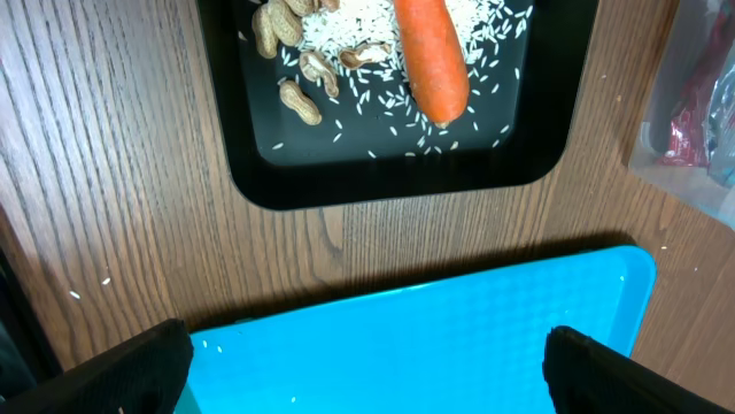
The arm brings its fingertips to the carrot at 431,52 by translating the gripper 1.3 inches right, 2.4 inches up and 5.2 inches forward.
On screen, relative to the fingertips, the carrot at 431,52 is higher.
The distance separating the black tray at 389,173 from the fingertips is 5.8 inches.
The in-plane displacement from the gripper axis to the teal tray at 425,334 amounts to 1.9 inches right and 6.4 inches down.
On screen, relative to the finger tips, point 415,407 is lower.
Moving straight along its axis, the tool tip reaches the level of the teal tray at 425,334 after 6.5 inches.
